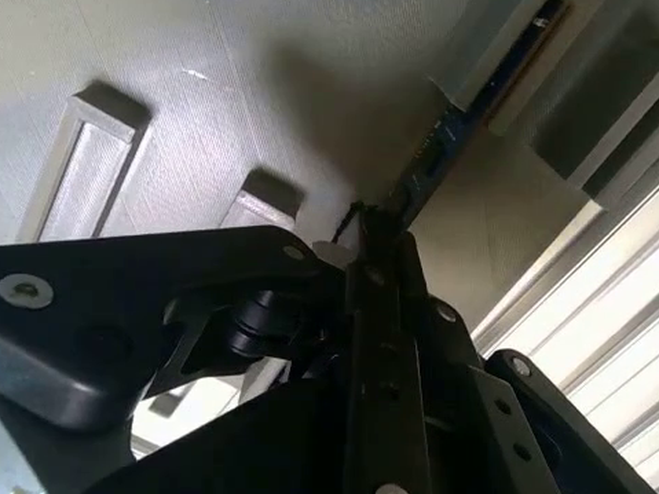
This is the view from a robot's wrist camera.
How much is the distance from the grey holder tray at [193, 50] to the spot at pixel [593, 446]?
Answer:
Approximately 12.7cm.
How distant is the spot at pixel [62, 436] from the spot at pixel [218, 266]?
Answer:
Straight line: 4.1cm.
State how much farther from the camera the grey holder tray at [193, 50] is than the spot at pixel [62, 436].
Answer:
Something like 7.3cm.
